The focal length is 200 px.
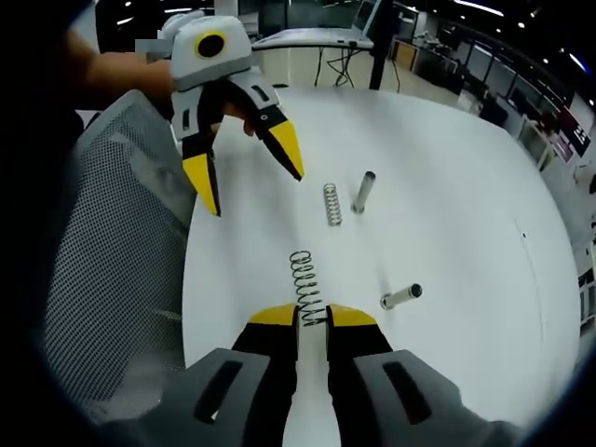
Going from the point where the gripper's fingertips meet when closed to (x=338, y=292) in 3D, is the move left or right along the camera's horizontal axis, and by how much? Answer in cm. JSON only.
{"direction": "right", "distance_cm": 2.8}

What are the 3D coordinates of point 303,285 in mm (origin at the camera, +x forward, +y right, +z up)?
(186, -3, -64)

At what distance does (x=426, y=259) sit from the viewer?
7.89 inches

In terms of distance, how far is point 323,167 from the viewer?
0.27 meters

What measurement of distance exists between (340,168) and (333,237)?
111 mm

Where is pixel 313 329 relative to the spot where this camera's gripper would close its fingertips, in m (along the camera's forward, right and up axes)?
(0.038, 0.003, -0.040)

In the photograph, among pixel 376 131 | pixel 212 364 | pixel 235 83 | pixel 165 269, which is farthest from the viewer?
pixel 376 131

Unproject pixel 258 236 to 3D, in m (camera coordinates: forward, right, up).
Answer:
(0.213, -0.052, -0.018)

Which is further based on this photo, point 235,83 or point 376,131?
point 376,131

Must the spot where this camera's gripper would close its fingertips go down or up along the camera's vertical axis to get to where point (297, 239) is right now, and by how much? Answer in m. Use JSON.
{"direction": "up", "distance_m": 0.040}

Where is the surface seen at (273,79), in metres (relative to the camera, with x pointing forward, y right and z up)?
(2.283, -0.465, 2.012)

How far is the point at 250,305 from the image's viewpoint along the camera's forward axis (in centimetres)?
17.3

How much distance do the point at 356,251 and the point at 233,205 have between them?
0.16 meters

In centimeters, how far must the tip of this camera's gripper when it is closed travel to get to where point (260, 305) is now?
7.1

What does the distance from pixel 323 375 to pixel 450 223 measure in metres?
0.25

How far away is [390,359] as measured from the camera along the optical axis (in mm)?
53

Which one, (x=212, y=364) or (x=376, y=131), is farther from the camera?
(x=376, y=131)

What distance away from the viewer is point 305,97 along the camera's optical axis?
401 mm

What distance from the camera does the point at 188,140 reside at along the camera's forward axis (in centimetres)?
12.9

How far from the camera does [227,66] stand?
0.430 feet

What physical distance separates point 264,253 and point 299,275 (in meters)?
0.04

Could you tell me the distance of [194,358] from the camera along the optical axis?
0.14m

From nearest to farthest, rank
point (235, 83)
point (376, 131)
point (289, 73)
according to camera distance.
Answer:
point (235, 83), point (376, 131), point (289, 73)

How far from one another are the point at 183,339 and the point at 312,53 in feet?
14.92

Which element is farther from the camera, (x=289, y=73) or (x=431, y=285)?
(x=289, y=73)

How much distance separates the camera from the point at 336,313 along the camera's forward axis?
0.10m

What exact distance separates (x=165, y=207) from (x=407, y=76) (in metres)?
5.14
